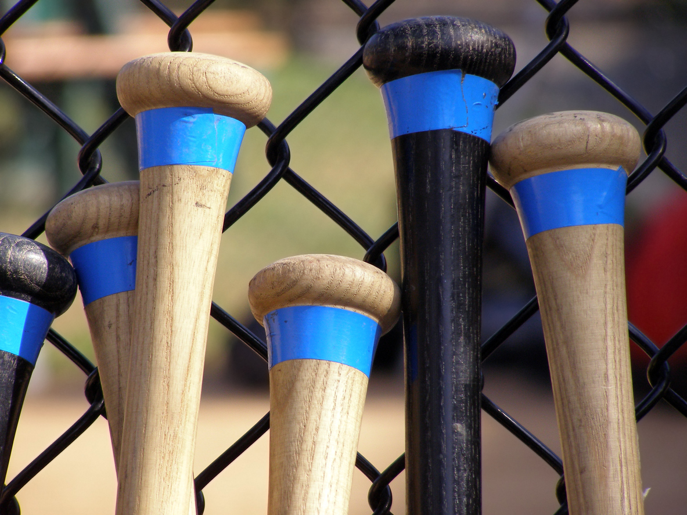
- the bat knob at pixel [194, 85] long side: 0.05 metres
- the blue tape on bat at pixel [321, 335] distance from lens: 0.34 metres
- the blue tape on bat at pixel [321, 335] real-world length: 0.04 metres
